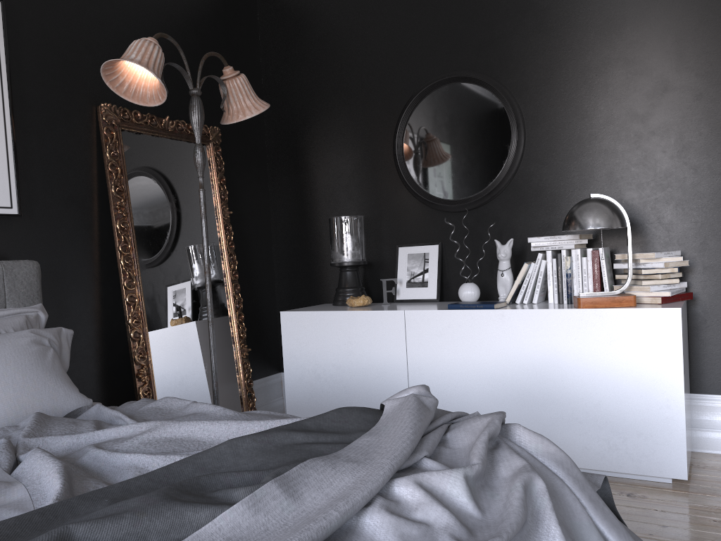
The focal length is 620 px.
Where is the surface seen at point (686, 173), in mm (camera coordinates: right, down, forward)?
(1839, -616, 3517)

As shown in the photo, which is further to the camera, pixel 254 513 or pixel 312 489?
pixel 312 489

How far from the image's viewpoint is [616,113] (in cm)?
368

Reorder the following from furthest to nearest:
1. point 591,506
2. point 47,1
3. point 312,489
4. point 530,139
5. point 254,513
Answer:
point 530,139
point 47,1
point 591,506
point 312,489
point 254,513

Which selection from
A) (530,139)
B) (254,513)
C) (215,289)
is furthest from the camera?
(215,289)

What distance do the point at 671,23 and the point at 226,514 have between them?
359 cm

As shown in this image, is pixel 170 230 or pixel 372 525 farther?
pixel 170 230

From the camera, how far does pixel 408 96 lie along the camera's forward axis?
4.33 metres

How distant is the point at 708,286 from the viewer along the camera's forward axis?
3.50 meters

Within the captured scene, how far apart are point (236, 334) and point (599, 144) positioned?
8.70 feet

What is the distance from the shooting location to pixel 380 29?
14.4 ft

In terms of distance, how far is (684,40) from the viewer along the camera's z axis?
11.4ft

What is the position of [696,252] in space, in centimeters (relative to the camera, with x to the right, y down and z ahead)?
(189, -17, 352)

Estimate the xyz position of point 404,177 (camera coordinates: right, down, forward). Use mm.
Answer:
(304, -727, 4320)

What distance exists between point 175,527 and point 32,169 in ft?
8.86

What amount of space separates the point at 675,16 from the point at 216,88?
297 cm

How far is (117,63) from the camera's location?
9.84 feet

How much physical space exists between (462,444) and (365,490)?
495 mm

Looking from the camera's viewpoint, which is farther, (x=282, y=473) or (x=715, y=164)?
(x=715, y=164)

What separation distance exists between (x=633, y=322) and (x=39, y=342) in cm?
274

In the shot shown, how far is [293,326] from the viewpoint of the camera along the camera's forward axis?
13.6ft

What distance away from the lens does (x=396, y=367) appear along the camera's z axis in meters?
3.78

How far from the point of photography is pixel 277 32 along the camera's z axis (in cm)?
485
